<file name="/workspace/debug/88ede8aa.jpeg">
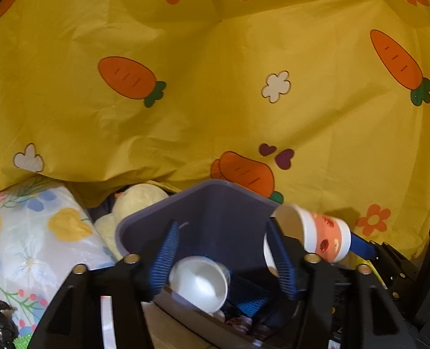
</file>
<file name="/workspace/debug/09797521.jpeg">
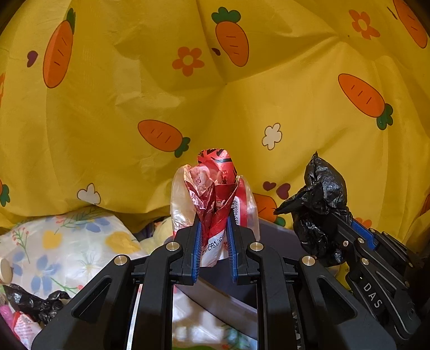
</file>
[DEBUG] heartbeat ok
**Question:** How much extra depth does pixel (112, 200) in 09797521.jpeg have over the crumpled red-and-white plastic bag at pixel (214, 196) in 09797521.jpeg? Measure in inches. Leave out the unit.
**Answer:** 10.2

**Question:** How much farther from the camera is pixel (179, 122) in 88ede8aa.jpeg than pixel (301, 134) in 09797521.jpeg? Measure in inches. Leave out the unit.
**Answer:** 3.4

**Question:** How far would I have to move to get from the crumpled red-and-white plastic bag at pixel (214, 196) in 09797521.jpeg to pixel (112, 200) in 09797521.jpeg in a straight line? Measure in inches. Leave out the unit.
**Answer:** 14.4

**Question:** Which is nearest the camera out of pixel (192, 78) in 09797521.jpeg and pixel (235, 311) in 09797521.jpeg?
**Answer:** pixel (235, 311) in 09797521.jpeg

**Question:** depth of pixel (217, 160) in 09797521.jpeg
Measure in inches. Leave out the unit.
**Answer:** 4.2

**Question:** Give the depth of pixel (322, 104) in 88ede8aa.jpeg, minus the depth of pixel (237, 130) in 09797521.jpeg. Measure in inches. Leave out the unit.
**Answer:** -7.8

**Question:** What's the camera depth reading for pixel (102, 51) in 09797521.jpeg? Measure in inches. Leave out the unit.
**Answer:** 10.2

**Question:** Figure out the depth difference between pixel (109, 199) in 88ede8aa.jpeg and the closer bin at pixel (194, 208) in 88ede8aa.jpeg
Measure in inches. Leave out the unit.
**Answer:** 5.5

